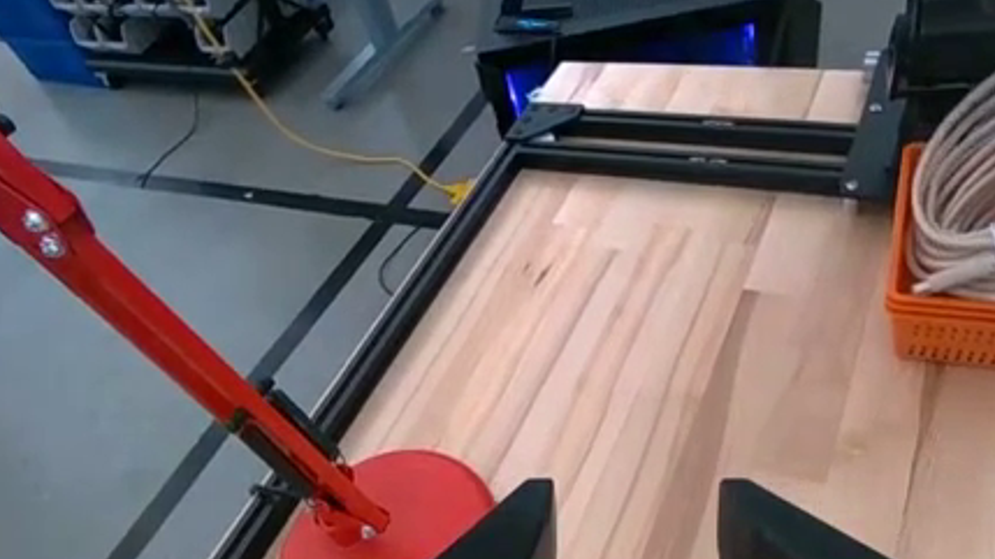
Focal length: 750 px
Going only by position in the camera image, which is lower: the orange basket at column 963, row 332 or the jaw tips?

the jaw tips

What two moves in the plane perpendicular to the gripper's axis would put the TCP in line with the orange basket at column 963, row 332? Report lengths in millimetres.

right: 228 mm, then down: 70 mm

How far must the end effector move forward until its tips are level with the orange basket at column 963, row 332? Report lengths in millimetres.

approximately 348 mm

